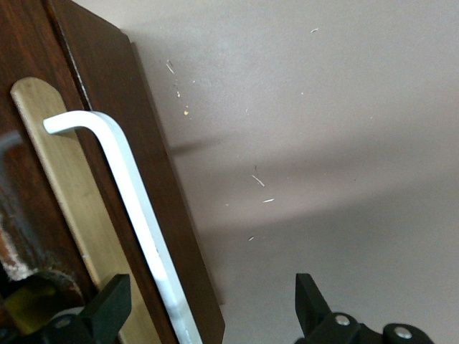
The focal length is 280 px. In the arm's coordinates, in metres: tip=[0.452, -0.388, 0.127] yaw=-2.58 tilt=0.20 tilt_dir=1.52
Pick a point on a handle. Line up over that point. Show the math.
Handle: at (133, 197)
Spot straight below the gripper: (236, 201)
Offset right in the image ≈ -0.035 m
Offset up in the image ≈ 0.056 m
Image right, in the arm's axes = (cos(yaw), sin(yaw)) = (cos(-2.58), sin(-2.58)) = (-0.846, -0.533)
Image up, in the arm's axes = (-sin(yaw), cos(yaw)) = (0.533, -0.846)
Move = offset right · image right + offset up · image up = -0.035 · (-0.846, -0.533) + 0.056 · (0.533, -0.846) = (0.059, -0.029) m
Goal = tip + move = (0.452, -0.388) + (0.059, -0.029) = (0.511, -0.417) m
Length of the move = √(0.059² + (-0.029)²) = 0.066 m
Lined up before moving (within 0.02 m)? 0.066 ≥ 0.02, so no
